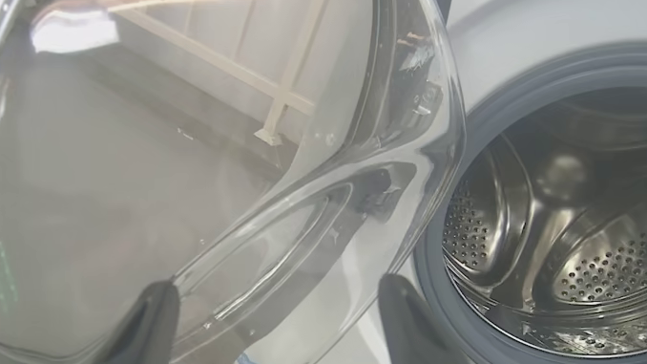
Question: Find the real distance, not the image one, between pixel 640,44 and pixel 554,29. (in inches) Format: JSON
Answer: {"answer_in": 2.4}

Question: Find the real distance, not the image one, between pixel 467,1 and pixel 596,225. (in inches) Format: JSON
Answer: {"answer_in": 17.9}

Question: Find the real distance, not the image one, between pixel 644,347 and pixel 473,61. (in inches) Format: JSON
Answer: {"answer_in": 11.9}

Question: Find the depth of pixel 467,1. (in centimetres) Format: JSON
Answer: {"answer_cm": 37.8}

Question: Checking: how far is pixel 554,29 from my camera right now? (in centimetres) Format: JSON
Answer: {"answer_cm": 37.7}

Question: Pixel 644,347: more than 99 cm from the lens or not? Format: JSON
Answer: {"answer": false}

